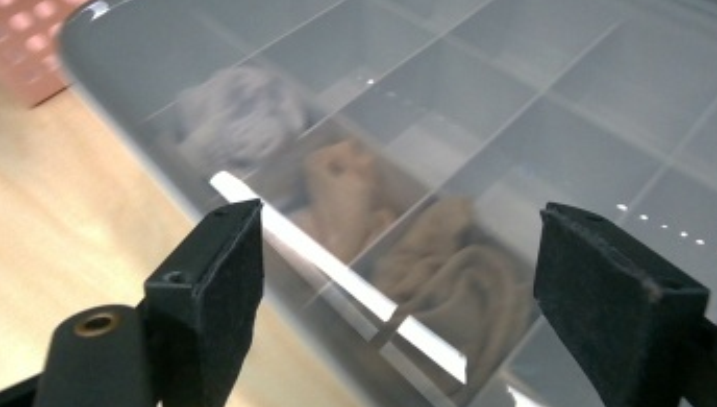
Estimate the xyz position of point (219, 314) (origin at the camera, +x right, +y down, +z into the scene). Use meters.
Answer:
(-0.023, 0.018, 0.075)

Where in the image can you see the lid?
[497,80]

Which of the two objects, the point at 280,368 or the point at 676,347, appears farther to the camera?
the point at 280,368

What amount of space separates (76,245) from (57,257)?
0.035ft

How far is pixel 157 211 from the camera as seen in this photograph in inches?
9.82

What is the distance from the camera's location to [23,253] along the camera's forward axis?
0.784 feet

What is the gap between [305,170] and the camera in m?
0.198

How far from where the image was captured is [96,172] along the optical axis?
26.7 centimetres

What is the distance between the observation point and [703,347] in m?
0.065

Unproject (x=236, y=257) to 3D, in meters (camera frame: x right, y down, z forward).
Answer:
(-0.022, 0.010, 0.081)

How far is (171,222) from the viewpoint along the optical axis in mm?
245

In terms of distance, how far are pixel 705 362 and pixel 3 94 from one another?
39.3cm

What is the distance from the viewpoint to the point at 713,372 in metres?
0.062

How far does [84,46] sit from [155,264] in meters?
0.113

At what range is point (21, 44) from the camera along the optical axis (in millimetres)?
269

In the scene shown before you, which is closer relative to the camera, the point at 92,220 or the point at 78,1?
the point at 92,220

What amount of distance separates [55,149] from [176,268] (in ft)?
0.865

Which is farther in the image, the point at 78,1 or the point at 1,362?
the point at 78,1
